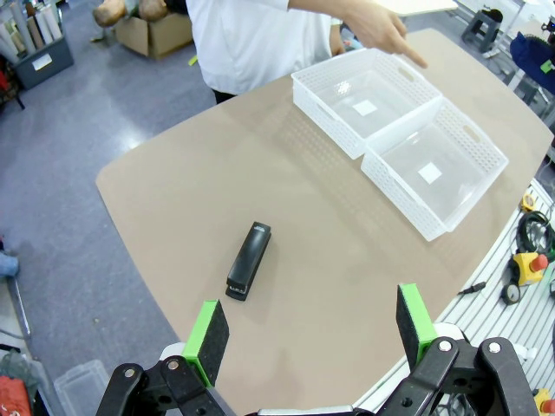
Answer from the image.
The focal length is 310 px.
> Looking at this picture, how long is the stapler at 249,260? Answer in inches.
4.7 in
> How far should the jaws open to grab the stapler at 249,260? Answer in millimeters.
34 mm
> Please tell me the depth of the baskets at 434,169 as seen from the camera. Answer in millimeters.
611 mm
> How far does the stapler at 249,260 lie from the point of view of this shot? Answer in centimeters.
44.5 cm
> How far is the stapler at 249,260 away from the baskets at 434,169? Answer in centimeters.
43.8 cm
